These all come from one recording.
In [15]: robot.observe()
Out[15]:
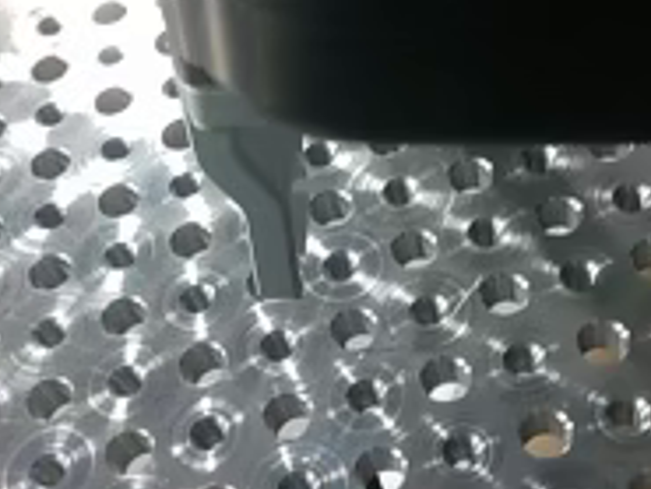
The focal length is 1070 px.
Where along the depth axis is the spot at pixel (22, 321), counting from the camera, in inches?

8.3 in

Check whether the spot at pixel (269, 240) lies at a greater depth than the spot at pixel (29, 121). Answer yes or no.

No

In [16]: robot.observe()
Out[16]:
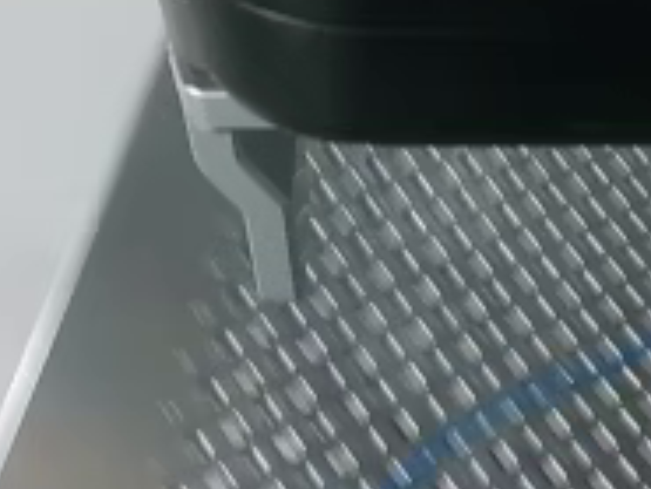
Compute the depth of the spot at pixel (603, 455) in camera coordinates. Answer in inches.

16.3 in

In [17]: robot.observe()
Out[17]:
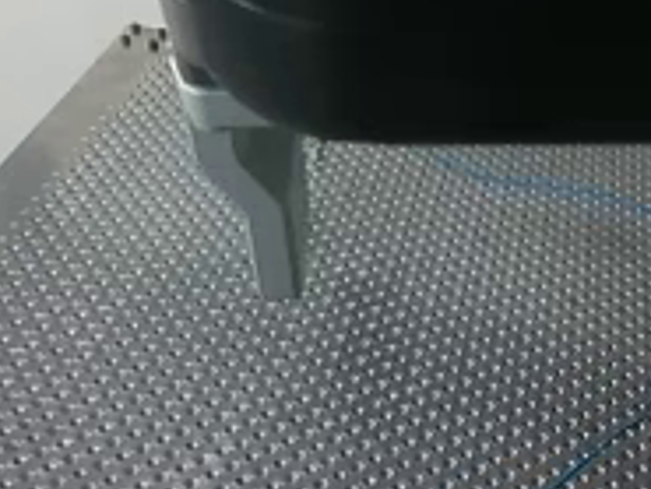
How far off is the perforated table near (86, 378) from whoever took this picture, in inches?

30.0 in

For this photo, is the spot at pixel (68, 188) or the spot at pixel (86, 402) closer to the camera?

The spot at pixel (86, 402)

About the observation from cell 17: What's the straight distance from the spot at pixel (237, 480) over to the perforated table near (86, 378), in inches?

5.5 in

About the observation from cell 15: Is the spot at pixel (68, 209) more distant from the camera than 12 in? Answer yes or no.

No

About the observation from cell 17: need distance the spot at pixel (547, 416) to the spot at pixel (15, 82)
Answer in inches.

53.1 in

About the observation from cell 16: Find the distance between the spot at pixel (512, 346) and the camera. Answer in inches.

17.0 in

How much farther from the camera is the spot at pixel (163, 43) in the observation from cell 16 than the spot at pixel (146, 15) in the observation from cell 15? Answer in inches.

8.7 in

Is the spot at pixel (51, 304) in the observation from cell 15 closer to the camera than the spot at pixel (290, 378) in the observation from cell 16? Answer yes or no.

Yes

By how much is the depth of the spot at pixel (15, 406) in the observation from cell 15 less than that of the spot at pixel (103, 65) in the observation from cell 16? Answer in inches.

10.3 in

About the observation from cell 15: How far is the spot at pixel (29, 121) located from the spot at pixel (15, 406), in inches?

2.7 in

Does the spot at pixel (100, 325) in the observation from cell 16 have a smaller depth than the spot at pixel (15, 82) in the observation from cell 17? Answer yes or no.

Yes

